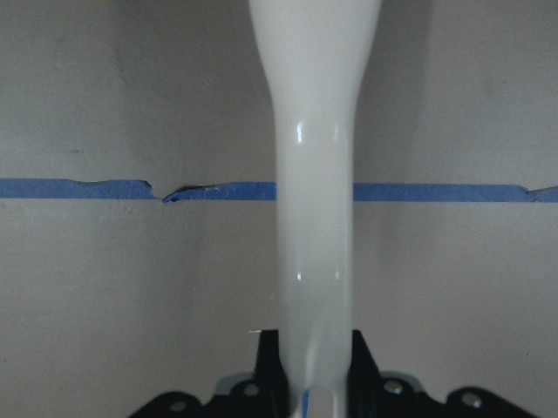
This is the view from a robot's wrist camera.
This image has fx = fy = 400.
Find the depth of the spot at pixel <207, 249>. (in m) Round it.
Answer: approx. 0.21 metres
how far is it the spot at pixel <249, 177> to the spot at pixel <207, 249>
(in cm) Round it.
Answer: approx. 5 centimetres
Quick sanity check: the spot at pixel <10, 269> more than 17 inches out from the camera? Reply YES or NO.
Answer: NO
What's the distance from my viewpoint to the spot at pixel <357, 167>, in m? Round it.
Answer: approx. 0.20 metres
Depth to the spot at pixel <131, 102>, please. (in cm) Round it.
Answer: approx. 17 centimetres
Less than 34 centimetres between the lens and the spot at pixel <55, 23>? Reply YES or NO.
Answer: YES
